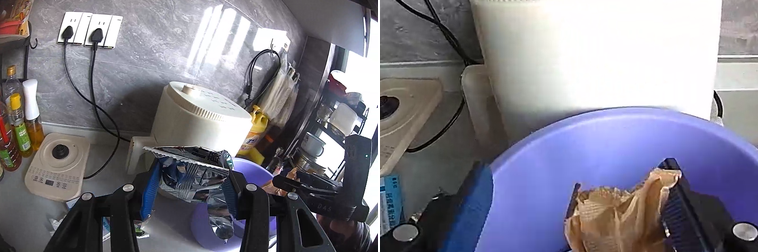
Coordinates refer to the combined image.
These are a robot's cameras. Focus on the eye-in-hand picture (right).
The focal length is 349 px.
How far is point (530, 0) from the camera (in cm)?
21.7
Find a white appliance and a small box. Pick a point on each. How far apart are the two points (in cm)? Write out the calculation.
White appliance: pixel (595, 27), depth ≈ 22.0 cm
Small box: pixel (380, 205), depth ≈ 35.2 cm
Gap across the image ≈ 30.8 cm
Depth gap = 35.2 - 22.0 = 13.2 cm
Straight-line distance = √(gap across the image² + depth gap²) = √(30.8² + 13.2²) = 33.5 cm
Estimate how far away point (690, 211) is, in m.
0.087
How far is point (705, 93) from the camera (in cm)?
26.4
